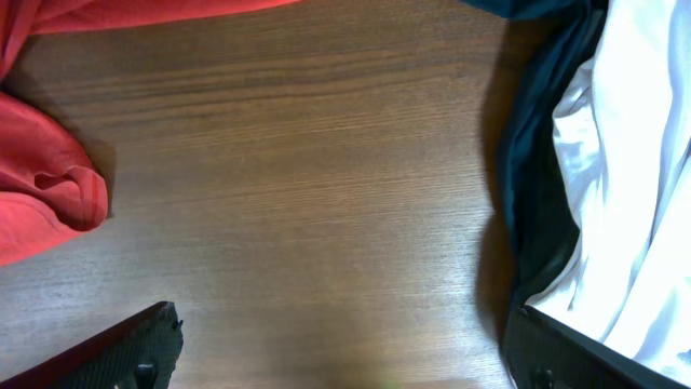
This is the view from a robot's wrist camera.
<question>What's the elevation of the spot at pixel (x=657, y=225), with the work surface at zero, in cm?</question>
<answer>About 5.5 centimeters.</answer>
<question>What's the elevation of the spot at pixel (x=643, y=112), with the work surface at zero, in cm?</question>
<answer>About 4.7 centimeters.</answer>
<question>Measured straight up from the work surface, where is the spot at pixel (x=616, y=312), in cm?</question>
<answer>About 5.1 centimeters.</answer>
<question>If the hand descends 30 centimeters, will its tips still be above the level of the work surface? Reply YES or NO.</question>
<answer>NO.</answer>
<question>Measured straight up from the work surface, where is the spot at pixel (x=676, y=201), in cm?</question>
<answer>About 5.5 centimeters.</answer>
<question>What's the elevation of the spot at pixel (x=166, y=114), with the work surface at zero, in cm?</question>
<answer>About 0.0 centimeters.</answer>
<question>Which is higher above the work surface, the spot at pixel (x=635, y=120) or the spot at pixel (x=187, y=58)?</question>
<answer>The spot at pixel (x=635, y=120).</answer>
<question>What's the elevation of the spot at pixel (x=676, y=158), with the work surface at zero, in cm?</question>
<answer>About 5.2 centimeters.</answer>
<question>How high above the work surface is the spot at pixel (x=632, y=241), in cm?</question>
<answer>About 5.5 centimeters.</answer>
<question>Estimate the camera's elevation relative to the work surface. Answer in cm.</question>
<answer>About 28.2 centimeters.</answer>
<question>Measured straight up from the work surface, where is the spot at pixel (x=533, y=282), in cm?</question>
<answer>About 4.0 centimeters.</answer>
